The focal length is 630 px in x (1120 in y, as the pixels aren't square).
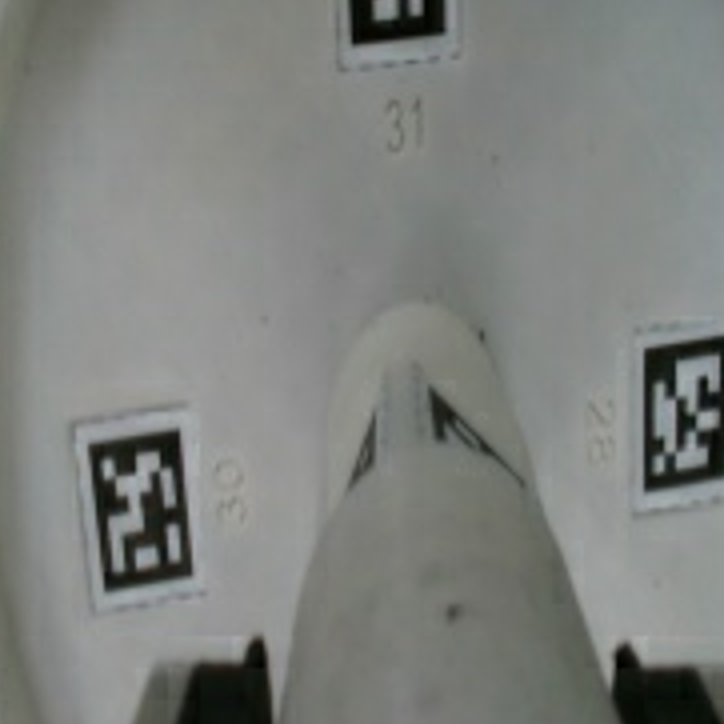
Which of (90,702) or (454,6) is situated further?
(90,702)

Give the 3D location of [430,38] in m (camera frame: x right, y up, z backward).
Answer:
(0.014, 0.038, -0.132)

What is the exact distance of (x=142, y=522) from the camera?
0.146 metres

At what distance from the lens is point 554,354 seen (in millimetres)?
141

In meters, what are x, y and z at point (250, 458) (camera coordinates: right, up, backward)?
(-0.025, -0.012, -0.144)

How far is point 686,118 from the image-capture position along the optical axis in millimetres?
133

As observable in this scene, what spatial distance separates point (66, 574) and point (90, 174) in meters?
0.052

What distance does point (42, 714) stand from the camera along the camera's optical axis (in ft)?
0.496

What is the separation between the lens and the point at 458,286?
0.139 m

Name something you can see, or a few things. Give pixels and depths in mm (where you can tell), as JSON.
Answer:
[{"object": "post", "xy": [434, 574]}, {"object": "disc", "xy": [186, 214], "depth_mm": 137}]

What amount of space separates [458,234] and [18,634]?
11.2 cm

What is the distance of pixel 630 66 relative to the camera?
132 millimetres

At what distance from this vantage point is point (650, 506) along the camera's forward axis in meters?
0.145

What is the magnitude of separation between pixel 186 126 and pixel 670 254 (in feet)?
0.348

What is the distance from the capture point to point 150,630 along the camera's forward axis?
0.492ft

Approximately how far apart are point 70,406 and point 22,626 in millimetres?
32
